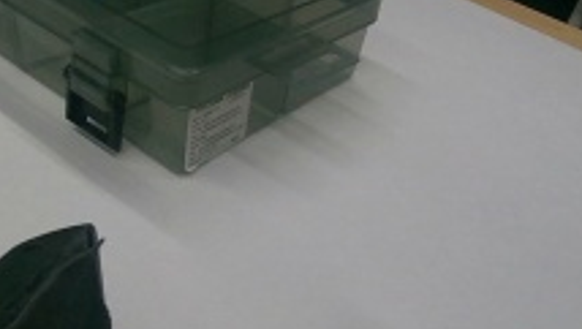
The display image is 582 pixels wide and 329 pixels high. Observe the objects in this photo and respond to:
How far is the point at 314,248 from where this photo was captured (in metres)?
0.21

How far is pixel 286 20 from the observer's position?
24.4 cm

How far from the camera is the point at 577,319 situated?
206 mm

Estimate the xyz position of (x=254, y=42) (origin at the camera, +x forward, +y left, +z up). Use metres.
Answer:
(0.224, 0.013, 0.045)

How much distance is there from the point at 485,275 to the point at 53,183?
16.2cm

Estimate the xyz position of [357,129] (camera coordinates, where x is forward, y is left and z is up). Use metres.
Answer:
(0.277, -0.031, 0.016)

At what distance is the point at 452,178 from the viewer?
261 millimetres

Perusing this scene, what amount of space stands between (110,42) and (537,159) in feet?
0.66

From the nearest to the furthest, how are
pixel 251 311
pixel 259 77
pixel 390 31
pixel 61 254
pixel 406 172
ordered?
pixel 61 254 < pixel 251 311 < pixel 259 77 < pixel 406 172 < pixel 390 31

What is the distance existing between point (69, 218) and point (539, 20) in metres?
0.42

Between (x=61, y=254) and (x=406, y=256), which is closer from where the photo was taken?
(x=61, y=254)

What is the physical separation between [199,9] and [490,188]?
5.88 inches

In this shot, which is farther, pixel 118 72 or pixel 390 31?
pixel 390 31

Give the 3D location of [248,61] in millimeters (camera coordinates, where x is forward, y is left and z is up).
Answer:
(220, 15, 37)

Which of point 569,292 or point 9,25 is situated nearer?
point 569,292

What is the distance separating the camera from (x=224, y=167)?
0.24m

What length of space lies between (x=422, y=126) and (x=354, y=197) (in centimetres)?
7.2

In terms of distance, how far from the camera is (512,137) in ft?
0.97

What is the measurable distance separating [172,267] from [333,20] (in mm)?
130

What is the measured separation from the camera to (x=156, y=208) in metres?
0.21

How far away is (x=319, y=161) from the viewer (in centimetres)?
25.3

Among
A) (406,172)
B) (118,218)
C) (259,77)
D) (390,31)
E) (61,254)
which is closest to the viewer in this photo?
(61,254)

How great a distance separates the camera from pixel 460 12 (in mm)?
412
